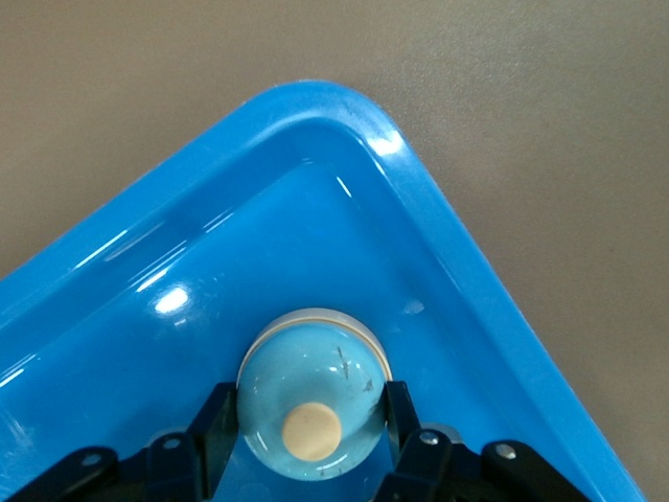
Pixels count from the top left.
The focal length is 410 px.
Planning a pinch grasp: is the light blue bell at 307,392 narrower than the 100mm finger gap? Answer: Yes
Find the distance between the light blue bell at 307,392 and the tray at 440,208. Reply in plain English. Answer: The distance from the light blue bell at 307,392 to the tray at 440,208 is 77mm.
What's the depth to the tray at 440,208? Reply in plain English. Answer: The depth of the tray at 440,208 is 140mm.
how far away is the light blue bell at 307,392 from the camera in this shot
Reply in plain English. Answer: Measured from the camera, the light blue bell at 307,392 is 133mm away.
